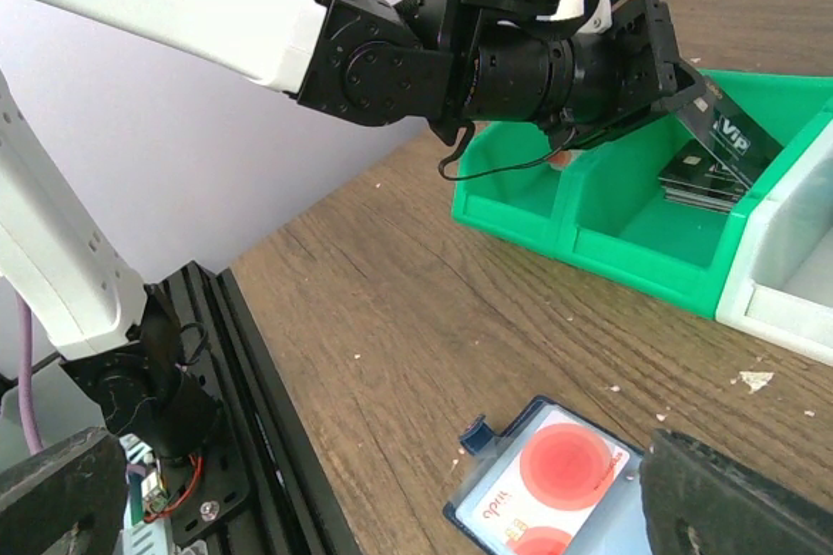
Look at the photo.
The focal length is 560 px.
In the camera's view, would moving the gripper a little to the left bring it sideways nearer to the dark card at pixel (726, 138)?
No.

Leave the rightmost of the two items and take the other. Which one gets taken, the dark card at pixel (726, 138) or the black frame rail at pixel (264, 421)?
The black frame rail.

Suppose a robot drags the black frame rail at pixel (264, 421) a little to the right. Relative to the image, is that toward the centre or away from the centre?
Toward the centre.

